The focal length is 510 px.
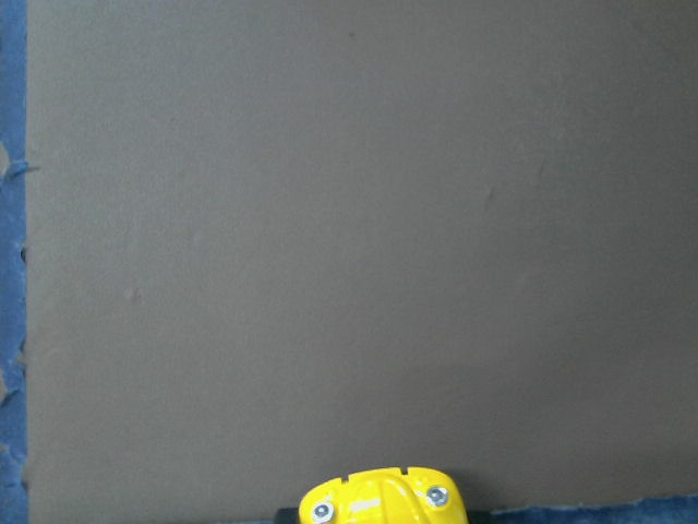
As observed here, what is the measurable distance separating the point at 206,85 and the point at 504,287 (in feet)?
0.409

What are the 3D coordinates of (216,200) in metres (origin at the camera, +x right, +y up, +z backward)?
(-0.046, 0.022, -0.175)

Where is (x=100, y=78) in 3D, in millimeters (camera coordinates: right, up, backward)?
(-88, 66, -179)

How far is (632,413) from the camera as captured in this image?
0.544 feet

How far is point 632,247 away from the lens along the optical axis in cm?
17.2

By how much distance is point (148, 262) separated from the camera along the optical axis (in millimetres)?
172

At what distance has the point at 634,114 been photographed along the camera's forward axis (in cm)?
17.7

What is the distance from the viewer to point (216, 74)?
179 mm

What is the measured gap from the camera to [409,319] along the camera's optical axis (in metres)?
0.170

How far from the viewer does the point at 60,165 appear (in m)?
0.176

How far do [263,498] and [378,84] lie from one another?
0.145 m

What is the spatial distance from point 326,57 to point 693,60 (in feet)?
0.426

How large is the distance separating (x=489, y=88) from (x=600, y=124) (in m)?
0.041

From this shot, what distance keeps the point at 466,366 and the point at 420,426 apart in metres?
0.025

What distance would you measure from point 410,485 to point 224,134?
127mm

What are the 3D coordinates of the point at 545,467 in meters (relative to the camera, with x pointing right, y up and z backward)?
(0.064, -0.066, -0.164)

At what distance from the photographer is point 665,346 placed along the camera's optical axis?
168 mm

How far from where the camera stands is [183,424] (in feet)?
0.547
